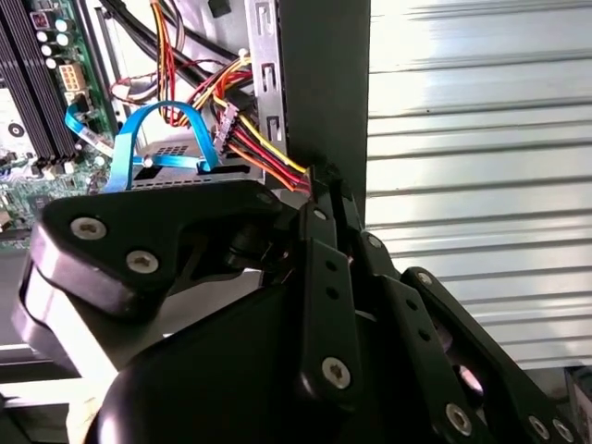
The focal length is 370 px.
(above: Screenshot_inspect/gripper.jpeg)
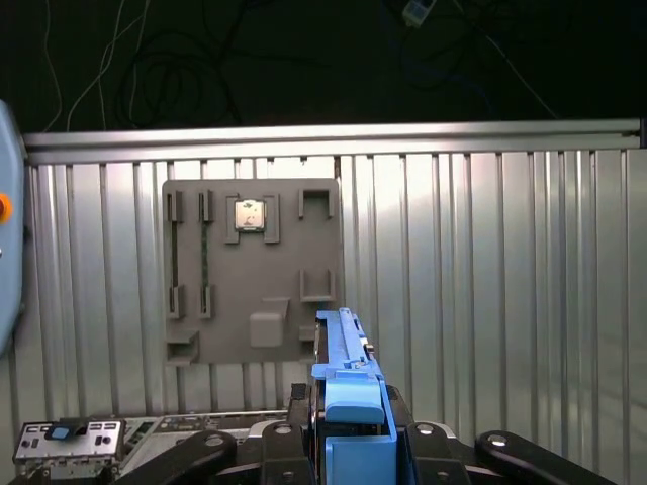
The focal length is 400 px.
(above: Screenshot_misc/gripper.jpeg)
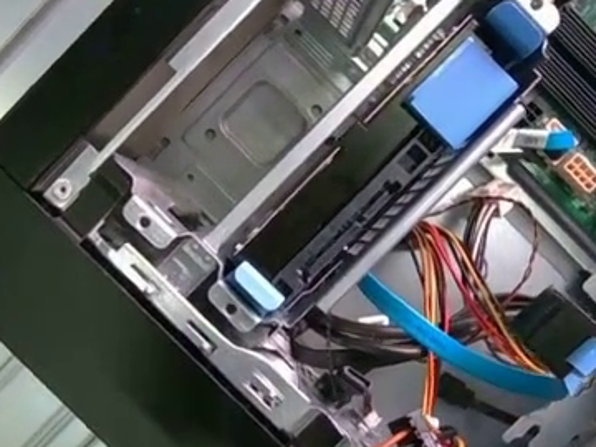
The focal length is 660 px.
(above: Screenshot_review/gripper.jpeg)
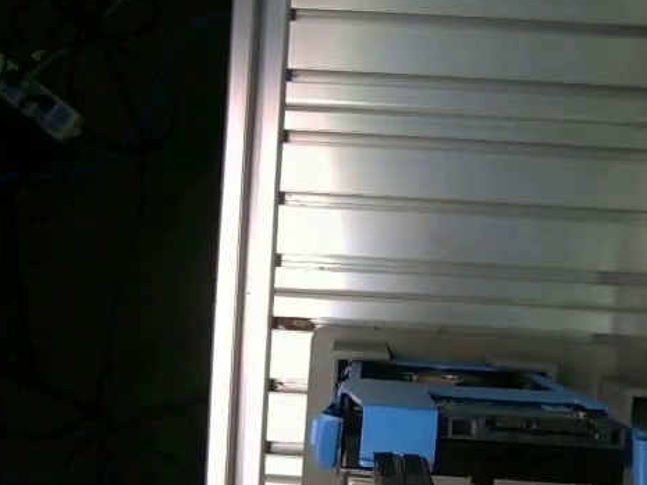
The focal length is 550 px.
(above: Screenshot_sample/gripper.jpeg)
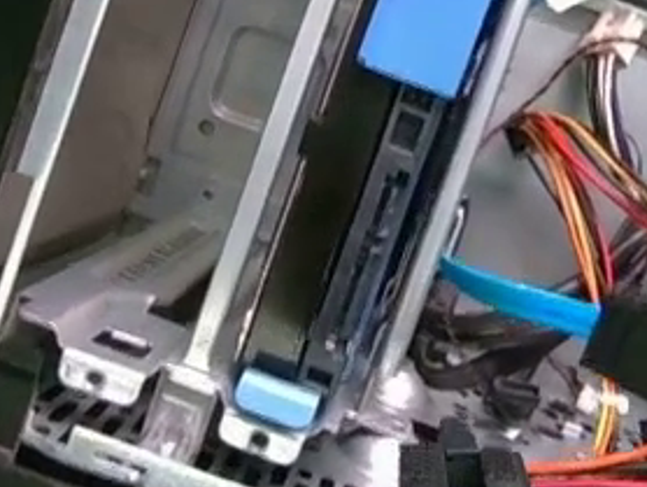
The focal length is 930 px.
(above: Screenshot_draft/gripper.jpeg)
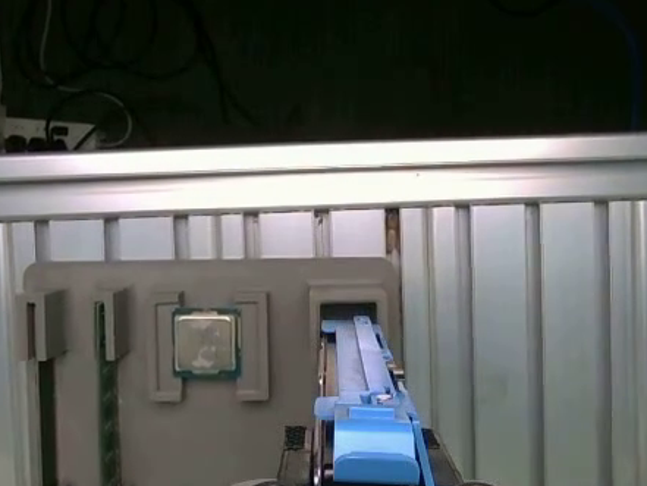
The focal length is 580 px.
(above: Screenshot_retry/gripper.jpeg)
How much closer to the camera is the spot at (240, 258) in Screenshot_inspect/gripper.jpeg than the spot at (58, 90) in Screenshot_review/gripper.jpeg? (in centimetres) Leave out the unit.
6.3

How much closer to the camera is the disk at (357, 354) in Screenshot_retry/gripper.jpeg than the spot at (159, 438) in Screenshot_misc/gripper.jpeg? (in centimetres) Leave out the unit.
21.3

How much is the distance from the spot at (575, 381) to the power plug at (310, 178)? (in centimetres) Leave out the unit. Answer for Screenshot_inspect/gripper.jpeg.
61.2

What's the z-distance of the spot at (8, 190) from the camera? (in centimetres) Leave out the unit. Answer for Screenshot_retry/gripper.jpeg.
32.7

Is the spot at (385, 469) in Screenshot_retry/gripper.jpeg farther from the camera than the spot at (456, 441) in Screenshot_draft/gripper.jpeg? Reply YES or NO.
NO

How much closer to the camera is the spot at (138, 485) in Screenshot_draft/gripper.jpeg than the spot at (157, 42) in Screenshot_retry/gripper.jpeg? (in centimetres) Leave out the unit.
93.5

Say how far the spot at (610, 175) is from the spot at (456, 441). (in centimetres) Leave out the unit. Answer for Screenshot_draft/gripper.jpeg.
14.0

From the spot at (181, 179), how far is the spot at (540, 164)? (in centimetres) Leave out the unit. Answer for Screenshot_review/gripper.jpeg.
18.3

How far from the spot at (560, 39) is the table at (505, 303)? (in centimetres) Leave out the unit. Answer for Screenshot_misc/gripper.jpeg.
127.8

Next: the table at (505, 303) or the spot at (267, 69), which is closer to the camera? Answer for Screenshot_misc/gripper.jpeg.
table at (505, 303)

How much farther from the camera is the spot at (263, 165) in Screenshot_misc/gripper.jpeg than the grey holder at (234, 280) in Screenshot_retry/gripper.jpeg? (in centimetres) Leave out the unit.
15.8

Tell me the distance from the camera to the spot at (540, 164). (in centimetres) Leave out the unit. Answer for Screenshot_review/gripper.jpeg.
34.2

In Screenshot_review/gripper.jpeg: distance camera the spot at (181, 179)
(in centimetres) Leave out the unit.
34.3

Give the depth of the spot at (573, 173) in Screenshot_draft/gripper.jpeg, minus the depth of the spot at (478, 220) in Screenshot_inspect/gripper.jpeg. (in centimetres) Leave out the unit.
-11.5

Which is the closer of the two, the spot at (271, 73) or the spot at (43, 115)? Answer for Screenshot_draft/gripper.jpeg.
spot at (43, 115)

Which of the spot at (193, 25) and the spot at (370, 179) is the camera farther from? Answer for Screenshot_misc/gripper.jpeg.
spot at (193, 25)

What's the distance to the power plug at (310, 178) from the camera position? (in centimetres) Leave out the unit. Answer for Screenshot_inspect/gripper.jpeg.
15.0

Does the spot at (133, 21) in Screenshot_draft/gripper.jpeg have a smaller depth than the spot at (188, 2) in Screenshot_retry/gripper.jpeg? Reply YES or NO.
YES

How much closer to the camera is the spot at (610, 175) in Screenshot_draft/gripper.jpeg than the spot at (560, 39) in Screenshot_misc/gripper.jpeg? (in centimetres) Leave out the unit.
105.7

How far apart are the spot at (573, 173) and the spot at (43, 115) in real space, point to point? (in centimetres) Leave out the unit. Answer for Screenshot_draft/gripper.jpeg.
16.4

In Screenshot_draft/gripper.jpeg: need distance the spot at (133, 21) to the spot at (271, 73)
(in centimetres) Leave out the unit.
7.5

